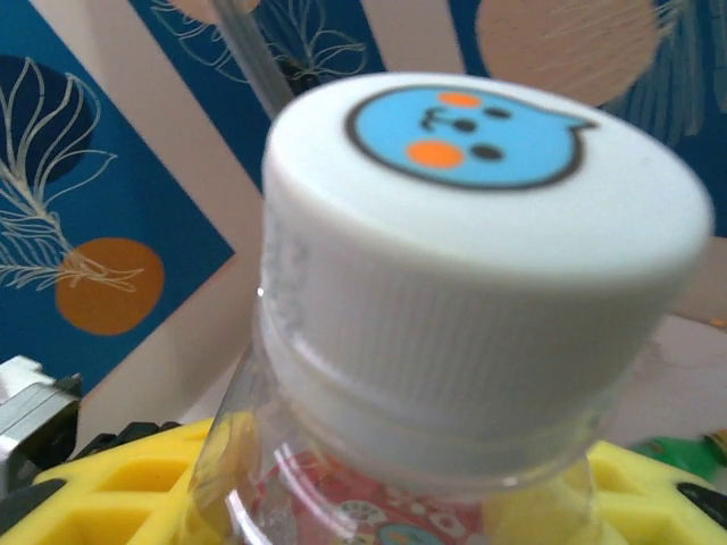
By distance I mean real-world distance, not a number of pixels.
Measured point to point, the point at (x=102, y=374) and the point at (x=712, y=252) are 86.6 centimetres apart.
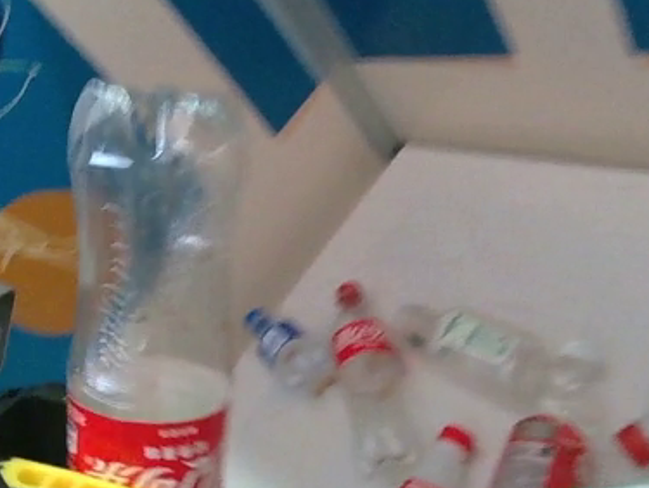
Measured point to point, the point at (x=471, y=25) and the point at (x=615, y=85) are 15.6 centimetres apart.
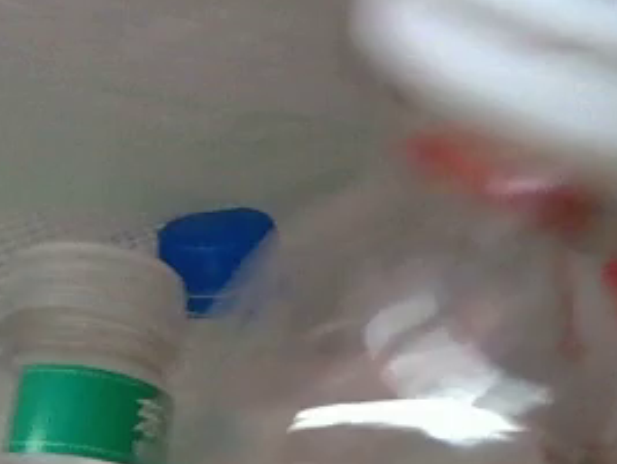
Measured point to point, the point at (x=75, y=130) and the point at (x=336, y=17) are 5.9 centimetres apart.
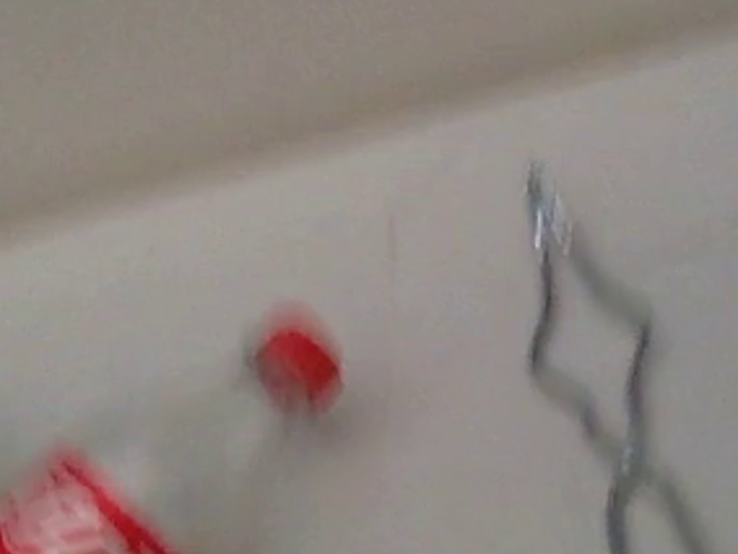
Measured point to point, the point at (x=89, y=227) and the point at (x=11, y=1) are 10.4 centimetres apart.
